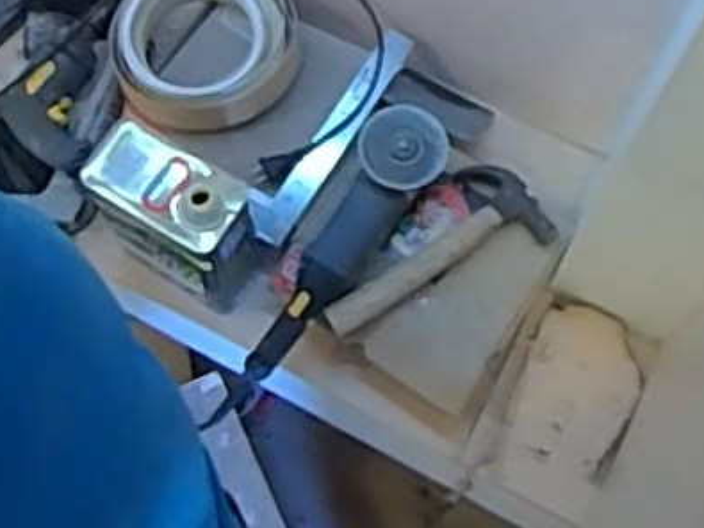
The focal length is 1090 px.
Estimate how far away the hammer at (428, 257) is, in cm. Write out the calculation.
Edge pixels: (322, 322), (550, 219)
Real size parallel to the image plane ≈ 28.6 cm
Size in the image = √((550 - 322)² + (322 - 219)²) = 250 px
Distance from the camera = focal length × real size / size in the image = 1090 × 28.6 / 250 = 124.7 cm
